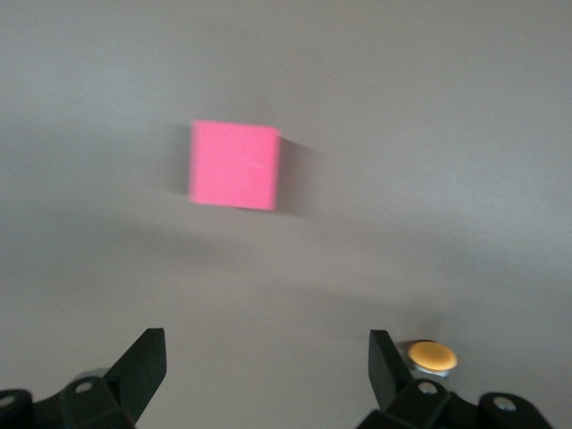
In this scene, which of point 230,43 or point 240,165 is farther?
point 230,43

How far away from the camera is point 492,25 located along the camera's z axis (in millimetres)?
291

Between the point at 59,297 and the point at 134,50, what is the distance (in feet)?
0.77

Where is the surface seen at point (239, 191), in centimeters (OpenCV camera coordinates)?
(-3.6, -1.9, 24.9)

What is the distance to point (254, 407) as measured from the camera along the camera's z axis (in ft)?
1.13

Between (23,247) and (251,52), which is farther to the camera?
(23,247)

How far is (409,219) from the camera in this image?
316 millimetres

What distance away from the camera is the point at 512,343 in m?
0.34

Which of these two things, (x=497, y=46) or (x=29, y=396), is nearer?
(x=29, y=396)

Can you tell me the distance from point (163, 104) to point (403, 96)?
20.8 cm

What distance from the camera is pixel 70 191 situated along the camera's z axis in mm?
307

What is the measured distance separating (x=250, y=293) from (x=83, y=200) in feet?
0.57

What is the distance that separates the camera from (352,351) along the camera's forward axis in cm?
33.6

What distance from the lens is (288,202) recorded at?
1.021ft

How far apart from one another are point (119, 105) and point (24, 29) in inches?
3.71

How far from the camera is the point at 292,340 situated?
1.093 ft

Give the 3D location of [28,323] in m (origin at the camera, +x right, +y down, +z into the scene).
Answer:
(-0.247, 0.099, 0.326)
